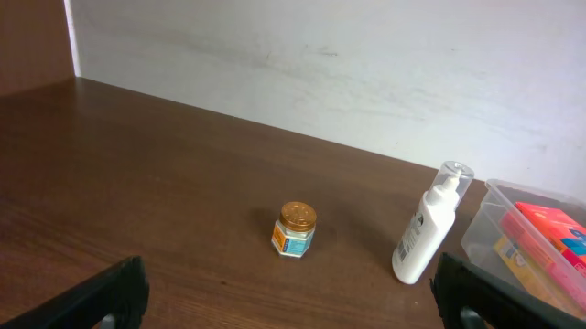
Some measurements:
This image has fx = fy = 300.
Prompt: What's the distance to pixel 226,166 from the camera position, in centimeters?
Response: 46

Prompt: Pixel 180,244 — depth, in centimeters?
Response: 31

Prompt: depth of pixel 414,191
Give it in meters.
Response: 0.51

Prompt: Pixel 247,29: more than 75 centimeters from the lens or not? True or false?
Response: false

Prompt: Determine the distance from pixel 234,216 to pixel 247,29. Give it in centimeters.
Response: 37

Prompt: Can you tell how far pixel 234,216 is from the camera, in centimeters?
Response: 37

